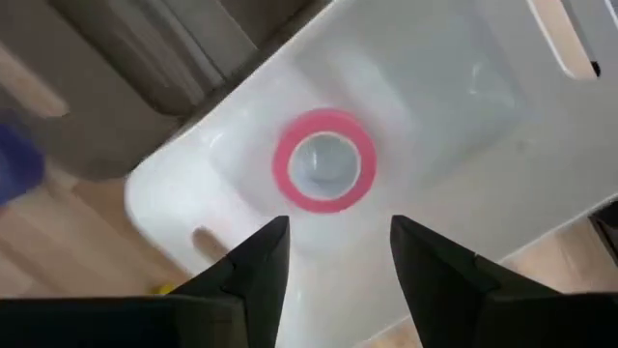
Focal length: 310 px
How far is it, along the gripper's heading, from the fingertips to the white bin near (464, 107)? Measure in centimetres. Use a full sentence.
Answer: To be level with the white bin near (464, 107), the gripper must still advance 9.8 centimetres.
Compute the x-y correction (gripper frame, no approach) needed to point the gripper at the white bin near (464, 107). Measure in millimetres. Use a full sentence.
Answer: The alignment correction needed for the white bin near (464, 107) in the tool frame is 82 millimetres to the right and 27 millimetres up.
